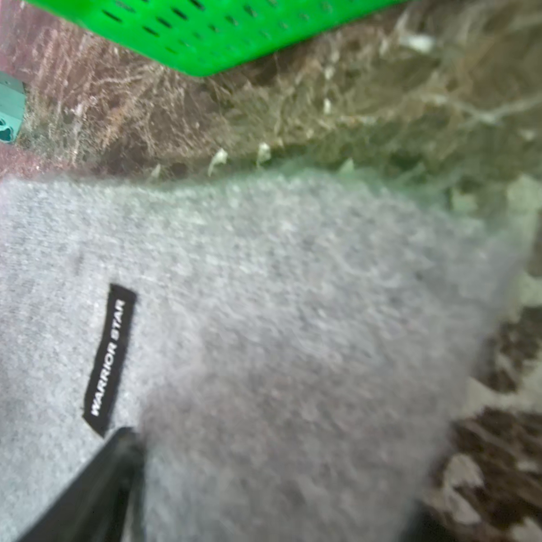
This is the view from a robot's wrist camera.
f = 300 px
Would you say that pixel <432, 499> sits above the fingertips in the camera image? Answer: No.
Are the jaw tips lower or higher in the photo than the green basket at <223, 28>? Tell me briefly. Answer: The jaw tips are lower in the photo.
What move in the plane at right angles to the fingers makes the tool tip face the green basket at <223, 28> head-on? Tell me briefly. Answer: About 0.003 metres left and 0.111 metres up.
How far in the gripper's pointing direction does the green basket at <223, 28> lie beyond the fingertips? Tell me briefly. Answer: Looks like 0.063 metres.
